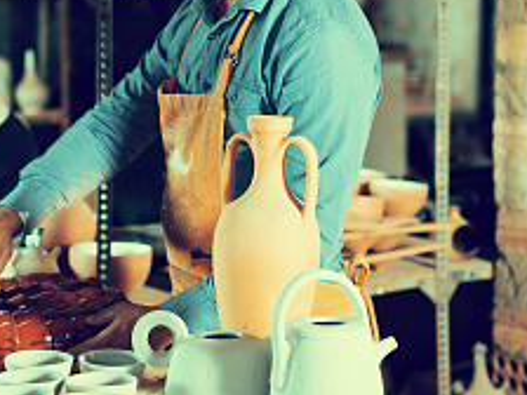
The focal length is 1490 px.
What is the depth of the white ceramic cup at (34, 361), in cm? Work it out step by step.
Endpoints: (5, 357), (73, 365)
True span ≈ 11.2 cm
Span in pixels = √((73 - 5)² + (365 - 357)²) = 68 px
Distance from the camera = focal length × true span / span in pixels = 1490 × 11.2 / 68 = 245.4 cm
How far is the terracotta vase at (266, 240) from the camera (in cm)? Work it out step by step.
Endpoints: (266, 114), (266, 337)
True span ≈ 35.4 cm
Span in pixels = 337 - 114 = 223 px
Distance from the camera = focal length × true span / span in pixels = 1490 × 35.4 / 223 = 236.5 cm
